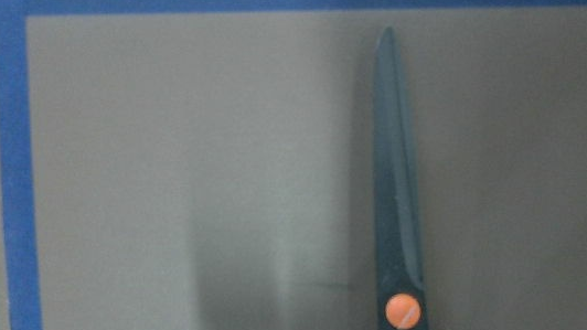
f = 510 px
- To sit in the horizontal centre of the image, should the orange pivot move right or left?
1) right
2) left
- 2
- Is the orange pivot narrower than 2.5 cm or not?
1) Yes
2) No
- 1
